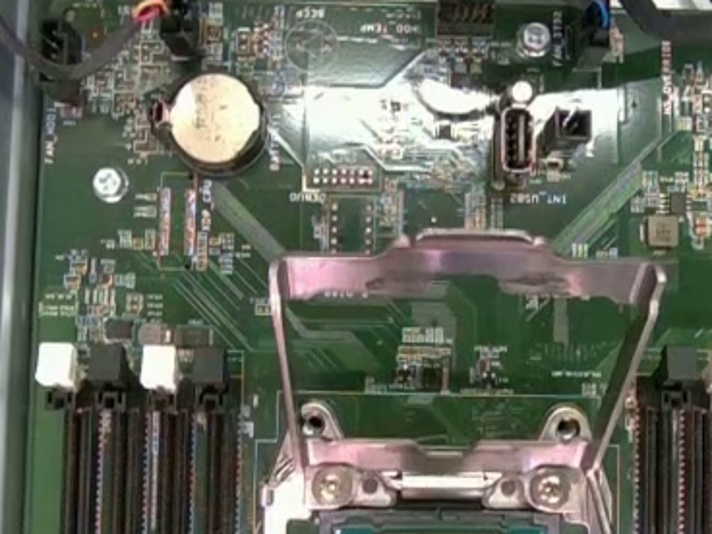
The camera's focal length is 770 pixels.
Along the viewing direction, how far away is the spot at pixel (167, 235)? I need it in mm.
I'd estimate 174 millimetres.
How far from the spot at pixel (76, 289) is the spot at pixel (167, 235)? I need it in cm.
Just about 2.3 centimetres.
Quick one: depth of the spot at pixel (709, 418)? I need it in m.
0.161 metres.
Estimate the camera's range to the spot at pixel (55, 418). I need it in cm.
Its depth is about 16.8 centimetres.
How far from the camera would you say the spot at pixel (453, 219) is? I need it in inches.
Its depth is about 6.8 inches.
